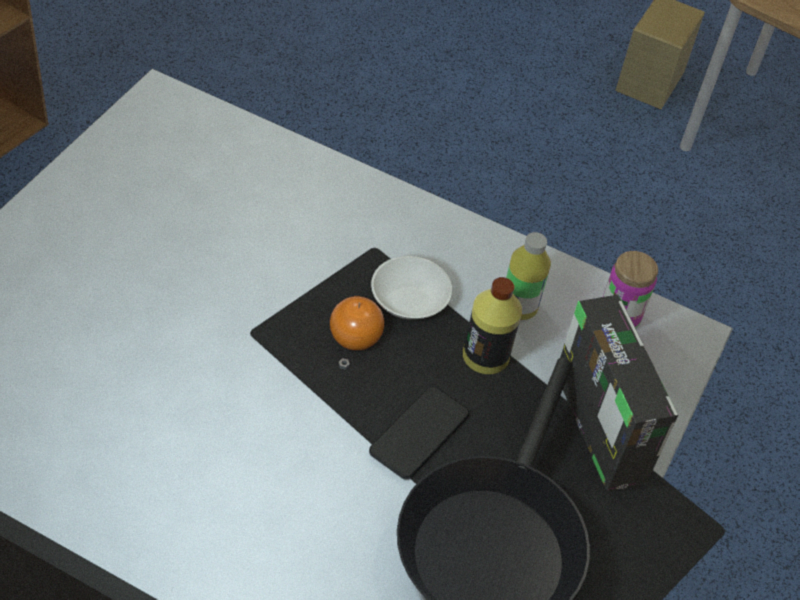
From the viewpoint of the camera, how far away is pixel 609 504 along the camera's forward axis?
1.666 m

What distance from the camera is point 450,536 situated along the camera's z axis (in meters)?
1.608

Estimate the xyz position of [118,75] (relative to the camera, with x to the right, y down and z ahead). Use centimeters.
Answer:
(-68.6, -54.7, 309.8)

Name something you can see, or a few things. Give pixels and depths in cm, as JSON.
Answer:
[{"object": "box", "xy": [616, 393], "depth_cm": 159.8}, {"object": "bottle", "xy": [530, 273], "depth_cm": 177.6}]

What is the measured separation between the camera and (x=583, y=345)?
167.8cm

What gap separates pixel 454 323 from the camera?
1.836 metres

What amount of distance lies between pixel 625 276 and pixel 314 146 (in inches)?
22.36

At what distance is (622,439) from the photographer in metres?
1.602

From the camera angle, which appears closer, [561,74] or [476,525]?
[476,525]

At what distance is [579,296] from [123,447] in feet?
2.297

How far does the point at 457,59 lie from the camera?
3.262m

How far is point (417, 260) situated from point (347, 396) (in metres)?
0.251

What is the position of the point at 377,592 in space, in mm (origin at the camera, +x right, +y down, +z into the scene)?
(-27, 358, 1554)

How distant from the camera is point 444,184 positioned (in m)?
2.967

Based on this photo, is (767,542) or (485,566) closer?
(485,566)

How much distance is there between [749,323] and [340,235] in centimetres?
122.0

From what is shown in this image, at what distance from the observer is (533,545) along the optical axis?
1.611 m
